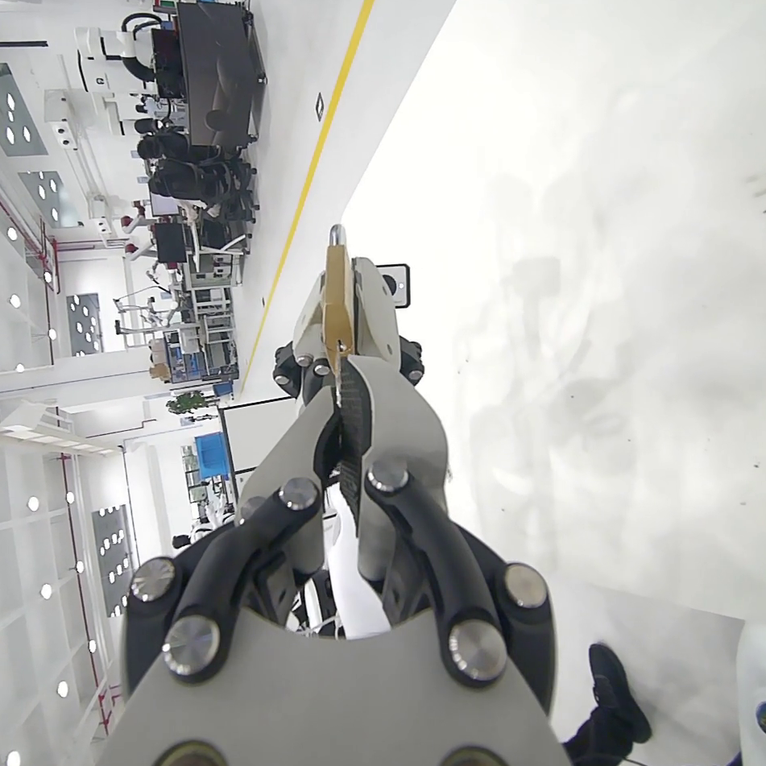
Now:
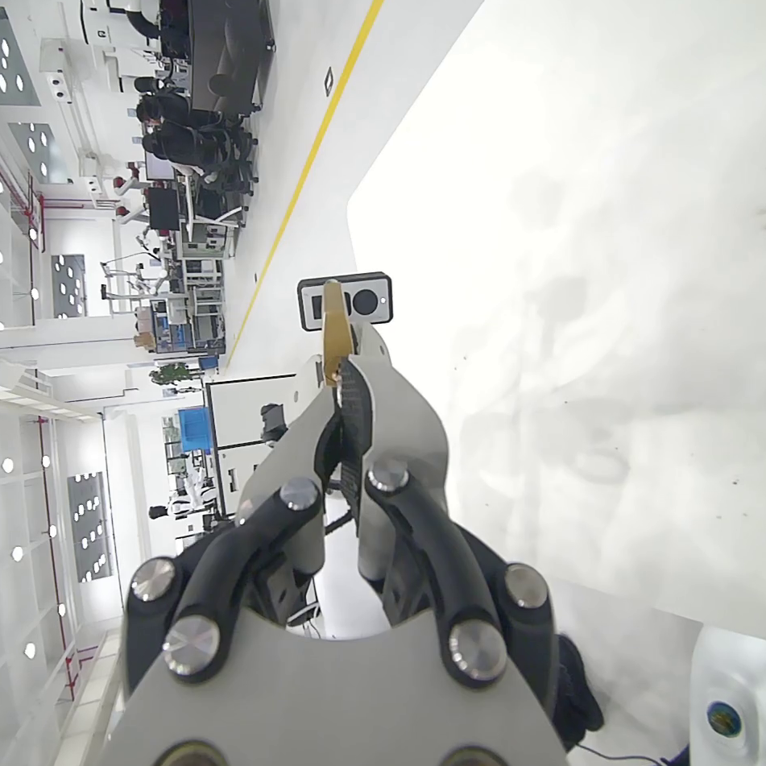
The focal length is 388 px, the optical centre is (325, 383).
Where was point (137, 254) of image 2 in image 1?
[148, 288]
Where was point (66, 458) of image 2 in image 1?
[90, 493]
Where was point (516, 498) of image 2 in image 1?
[532, 498]
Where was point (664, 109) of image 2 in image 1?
[637, 88]
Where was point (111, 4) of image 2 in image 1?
[107, 52]
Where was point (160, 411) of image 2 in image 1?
[179, 441]
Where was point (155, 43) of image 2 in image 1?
[151, 85]
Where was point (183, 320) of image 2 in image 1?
[195, 348]
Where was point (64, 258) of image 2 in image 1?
[79, 298]
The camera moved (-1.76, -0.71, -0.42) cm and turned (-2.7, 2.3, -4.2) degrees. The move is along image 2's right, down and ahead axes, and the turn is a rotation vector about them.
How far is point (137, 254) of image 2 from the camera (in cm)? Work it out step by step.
Match in image 1: (148, 288)
Lens distortion: small
Without the rotation = (148, 288) rotated by (2.7, -2.3, 4.2) degrees = (135, 253)
Parallax in x = 135 - 137 = -2 px, too small to triangulate
Estimated depth ~ 593.8 cm
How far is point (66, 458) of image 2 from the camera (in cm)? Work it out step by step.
Match in image 1: (90, 493)
Lens distortion: too large to triangulate
Estimated depth ~ 593.0 cm
